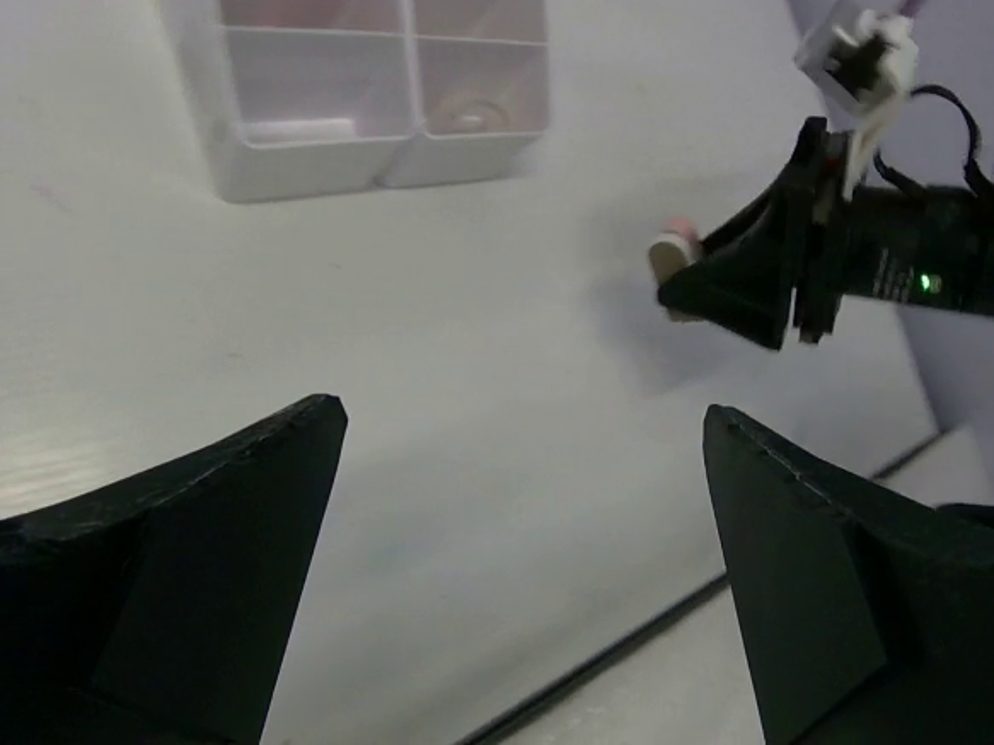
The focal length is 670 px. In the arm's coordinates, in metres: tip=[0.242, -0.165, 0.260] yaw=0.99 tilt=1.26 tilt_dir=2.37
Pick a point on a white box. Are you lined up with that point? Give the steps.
White box: at (353, 55)
Going straight down, the gripper lands at: (292, 499)
Gap right in the picture ≈ -0.012 m (measured parallel to the ground, though from here the point appears right of the landing spot)
Gap up in the picture ≈ 0.219 m
Picture right, in the arm's axes = (cos(yaw), sin(yaw)) = (cos(0.99), sin(0.99)) = (0.549, 0.836)
Picture up, in the arm's axes = (-sin(yaw), cos(yaw)) = (-0.836, 0.549)
Move = gap right · picture right + gap up · picture up = -0.012 · (0.549, 0.836) + 0.219 · (-0.836, 0.549) = (-0.190, 0.110) m
Target = tip + move = (0.242, -0.165) + (-0.190, 0.110) = (0.052, -0.055) m
Length of the move = √((-0.190)² + 0.110²) = 0.220 m
Lined up (within 0.02 m)? 0.220 ≥ 0.02, so no
